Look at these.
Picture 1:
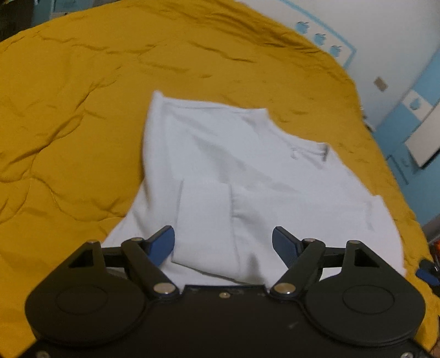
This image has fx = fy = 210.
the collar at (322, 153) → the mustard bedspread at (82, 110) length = 42.1 cm
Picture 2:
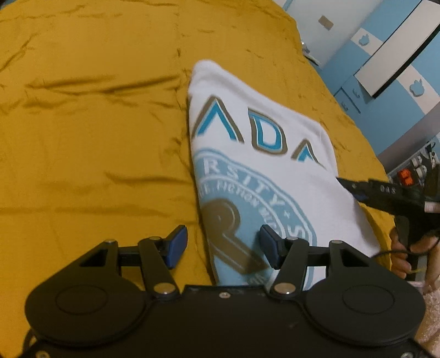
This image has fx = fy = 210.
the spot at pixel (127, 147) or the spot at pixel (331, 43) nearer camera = The spot at pixel (127, 147)
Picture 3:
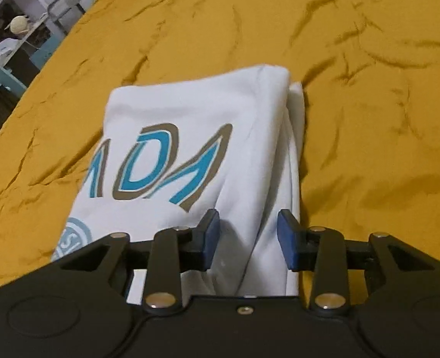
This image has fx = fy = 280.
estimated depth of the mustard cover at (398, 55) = 19.6 cm
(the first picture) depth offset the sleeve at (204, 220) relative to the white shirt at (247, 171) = -7.0 cm
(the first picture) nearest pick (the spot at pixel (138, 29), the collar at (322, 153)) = The collar at (322, 153)
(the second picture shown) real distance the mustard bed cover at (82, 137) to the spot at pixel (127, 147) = 4.9 cm
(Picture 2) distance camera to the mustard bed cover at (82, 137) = 16.1 cm
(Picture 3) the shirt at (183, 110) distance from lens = 23.5 cm
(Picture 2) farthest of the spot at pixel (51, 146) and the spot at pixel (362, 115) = The spot at pixel (362, 115)
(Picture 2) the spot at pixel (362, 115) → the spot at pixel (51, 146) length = 198.3 cm
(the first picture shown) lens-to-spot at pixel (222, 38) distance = 79.0 cm
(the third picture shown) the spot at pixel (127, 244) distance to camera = 9.1 cm
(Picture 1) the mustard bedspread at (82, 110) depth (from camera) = 20.8 cm
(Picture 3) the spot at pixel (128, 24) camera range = 74.3 cm
